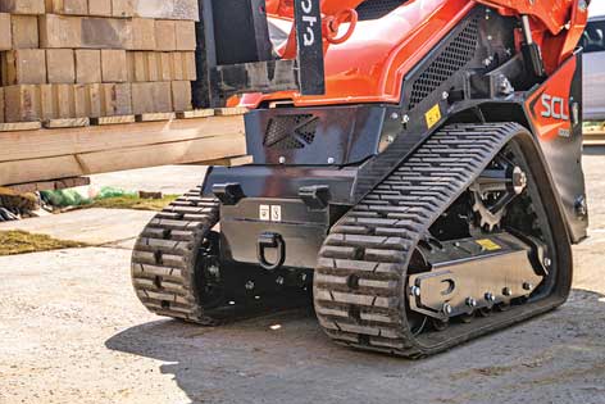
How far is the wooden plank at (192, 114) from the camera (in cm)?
429.7
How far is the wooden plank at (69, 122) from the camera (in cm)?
390.8
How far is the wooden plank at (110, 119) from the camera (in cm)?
406.2
